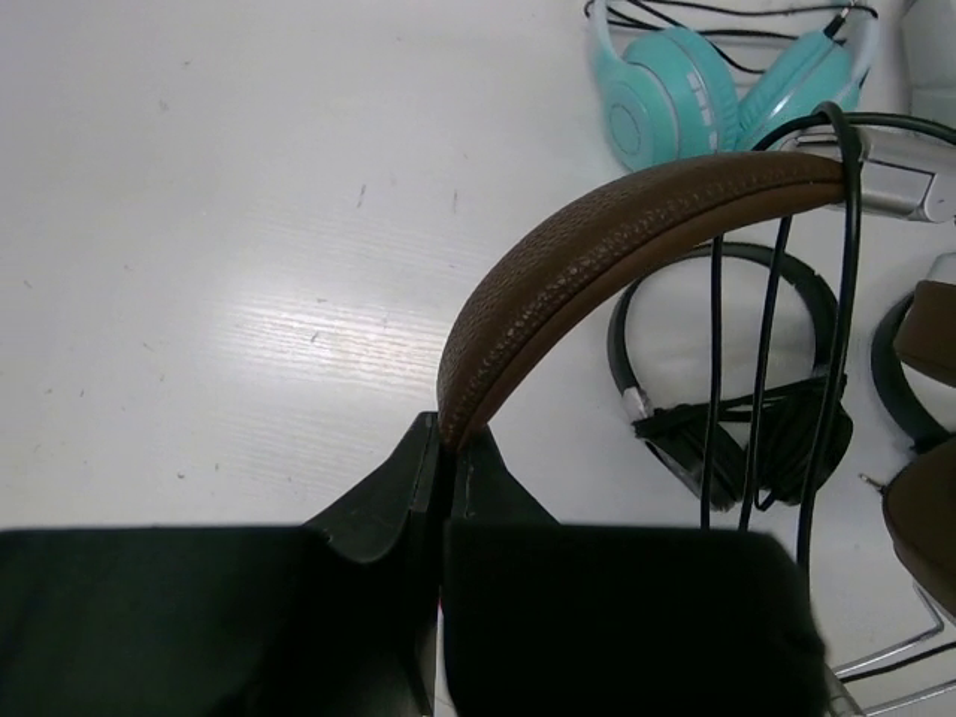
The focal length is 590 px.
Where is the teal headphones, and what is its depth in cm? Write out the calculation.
Pixel: (668, 93)
Edges: (598, 83), (858, 98)
Apparent size = sqrt((858 - 598)**2 + (98 - 83)**2) = 260 px
Real size ~ 14.8 cm
Distance = focal length * real size / apparent size = 590 * 14.8 / 260 = 33.6 cm
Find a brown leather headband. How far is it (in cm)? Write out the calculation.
Pixel: (652, 215)
Edges: (439, 375), (780, 153)
Apparent size = sqrt((780 - 439)**2 + (375 - 153)**2) = 407 px
Real size ~ 7.9 cm
Distance = focal length * real size / apparent size = 590 * 7.9 / 407 = 11.5 cm
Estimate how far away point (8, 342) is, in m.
0.402
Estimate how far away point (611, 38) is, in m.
0.387
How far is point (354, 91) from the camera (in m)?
0.402
